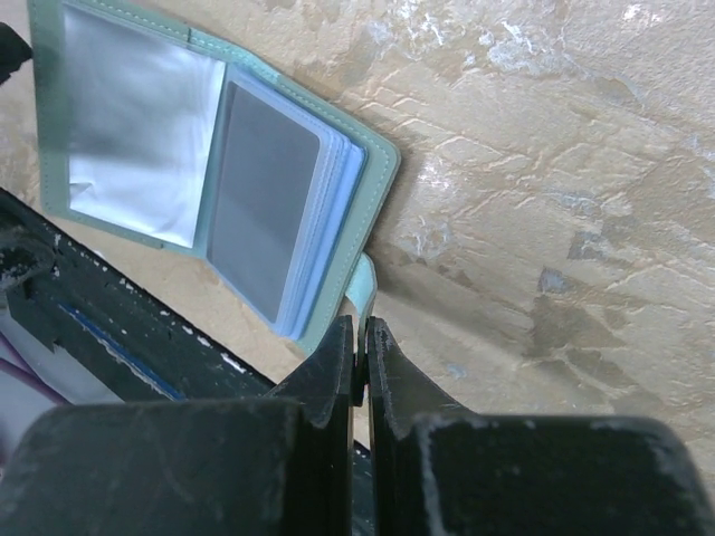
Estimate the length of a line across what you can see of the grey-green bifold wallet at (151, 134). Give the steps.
True span ≈ 14.8 cm
Edges: (34, 71), (362, 247)
Span in pixels = sqrt((362 - 34)^2 + (247 - 71)^2) = 372 px
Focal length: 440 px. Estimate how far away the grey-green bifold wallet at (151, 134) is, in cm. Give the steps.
Distance = focal length * true span / span in pixels = 440 * 14.8 / 372 = 17.5 cm
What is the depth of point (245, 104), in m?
0.163
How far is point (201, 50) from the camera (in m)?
0.166
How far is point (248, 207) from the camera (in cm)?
17.8
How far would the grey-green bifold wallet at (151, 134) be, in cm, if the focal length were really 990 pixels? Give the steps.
Distance = focal length * true span / span in pixels = 990 * 14.8 / 372 = 39.4 cm
